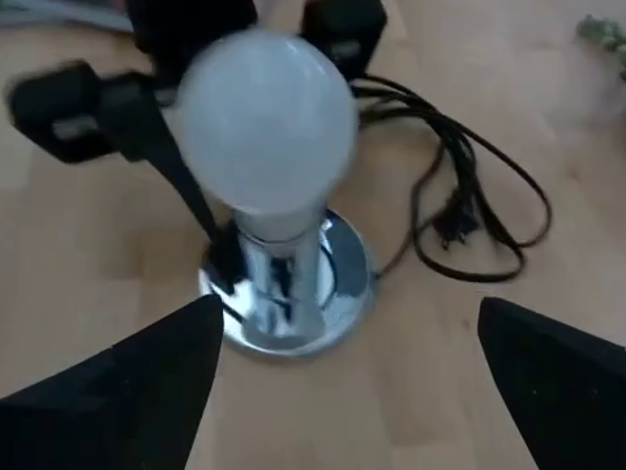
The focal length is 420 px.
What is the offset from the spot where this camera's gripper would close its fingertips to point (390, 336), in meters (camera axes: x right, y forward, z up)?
(0.035, 0.134, -0.039)

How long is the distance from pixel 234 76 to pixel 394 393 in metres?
0.18

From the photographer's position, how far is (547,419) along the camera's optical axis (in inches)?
3.16

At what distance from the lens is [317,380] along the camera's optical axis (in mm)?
230

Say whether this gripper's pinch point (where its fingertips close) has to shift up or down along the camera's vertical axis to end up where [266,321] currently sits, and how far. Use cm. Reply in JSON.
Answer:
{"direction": "down", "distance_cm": 2.9}

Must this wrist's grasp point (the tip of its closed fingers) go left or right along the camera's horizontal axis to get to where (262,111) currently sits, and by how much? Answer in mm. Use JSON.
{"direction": "left", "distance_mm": 25}

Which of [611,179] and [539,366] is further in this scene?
[611,179]

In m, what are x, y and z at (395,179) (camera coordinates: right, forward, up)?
(0.058, 0.297, 0.039)

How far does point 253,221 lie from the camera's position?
0.16 m

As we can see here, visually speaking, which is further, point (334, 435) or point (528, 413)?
point (334, 435)

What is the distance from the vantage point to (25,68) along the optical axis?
1.114ft

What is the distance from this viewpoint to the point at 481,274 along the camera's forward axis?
0.26 m

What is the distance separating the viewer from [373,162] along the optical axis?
0.997ft

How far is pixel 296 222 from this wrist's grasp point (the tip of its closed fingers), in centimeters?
6.3

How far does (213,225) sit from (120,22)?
9.79 inches

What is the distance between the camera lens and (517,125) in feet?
1.07

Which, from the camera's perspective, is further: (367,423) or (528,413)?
(367,423)

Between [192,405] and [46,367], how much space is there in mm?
189

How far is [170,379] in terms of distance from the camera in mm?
76

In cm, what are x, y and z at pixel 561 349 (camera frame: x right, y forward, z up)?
(4.5, 7.6, -2.1)

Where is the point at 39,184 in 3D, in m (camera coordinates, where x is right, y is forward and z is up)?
(-0.185, 0.284, 0.034)

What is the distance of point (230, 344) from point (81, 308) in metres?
0.09

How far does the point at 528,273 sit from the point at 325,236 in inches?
5.08

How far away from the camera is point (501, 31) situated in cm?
38.5

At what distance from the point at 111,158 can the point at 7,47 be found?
0.539ft

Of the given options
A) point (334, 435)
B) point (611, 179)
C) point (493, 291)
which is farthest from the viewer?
point (611, 179)

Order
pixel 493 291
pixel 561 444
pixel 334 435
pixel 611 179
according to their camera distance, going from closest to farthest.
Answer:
pixel 561 444, pixel 334 435, pixel 493 291, pixel 611 179
